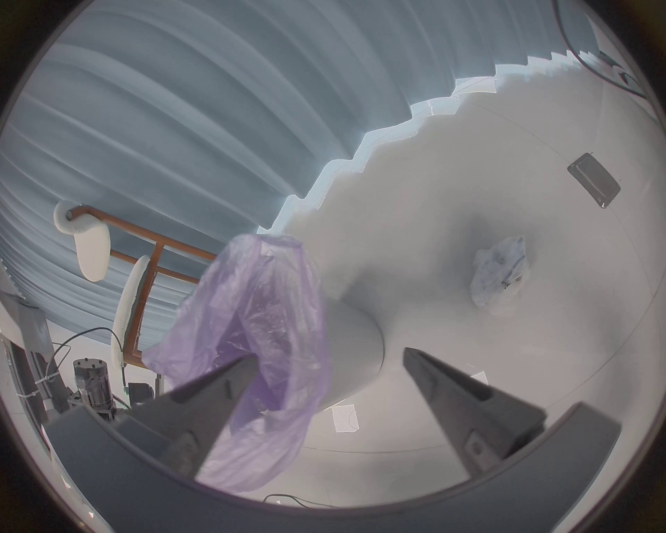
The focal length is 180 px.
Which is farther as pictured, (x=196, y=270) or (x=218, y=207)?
(x=196, y=270)

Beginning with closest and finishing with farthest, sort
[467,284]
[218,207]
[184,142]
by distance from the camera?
[467,284]
[184,142]
[218,207]

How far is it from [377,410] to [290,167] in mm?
696

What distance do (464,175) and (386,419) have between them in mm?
531

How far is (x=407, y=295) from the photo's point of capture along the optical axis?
0.327 meters

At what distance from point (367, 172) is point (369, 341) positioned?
47.9 cm

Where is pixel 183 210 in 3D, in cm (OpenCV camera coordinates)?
(-55.0, -20.8, 52.9)

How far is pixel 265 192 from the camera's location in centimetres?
63.3

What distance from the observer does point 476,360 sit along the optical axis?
21.2 centimetres

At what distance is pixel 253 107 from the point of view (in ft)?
1.255

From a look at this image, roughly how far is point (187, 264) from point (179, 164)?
559 millimetres

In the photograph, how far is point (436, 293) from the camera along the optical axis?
29.6 cm

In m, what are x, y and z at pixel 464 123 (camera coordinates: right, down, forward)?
(0.373, -0.398, 0.343)

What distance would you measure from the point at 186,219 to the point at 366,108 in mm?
743

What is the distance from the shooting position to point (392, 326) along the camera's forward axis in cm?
32.5

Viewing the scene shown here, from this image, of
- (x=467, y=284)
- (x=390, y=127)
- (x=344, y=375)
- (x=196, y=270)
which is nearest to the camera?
(x=344, y=375)

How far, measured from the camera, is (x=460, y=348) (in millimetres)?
237

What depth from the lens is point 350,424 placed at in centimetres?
29.2

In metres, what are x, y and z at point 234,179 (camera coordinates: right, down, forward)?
(-0.336, -0.298, 0.537)

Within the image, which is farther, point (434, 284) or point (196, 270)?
point (196, 270)

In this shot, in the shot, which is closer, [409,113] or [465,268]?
[465,268]

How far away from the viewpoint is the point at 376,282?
1.240 feet

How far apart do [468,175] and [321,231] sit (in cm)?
42.2
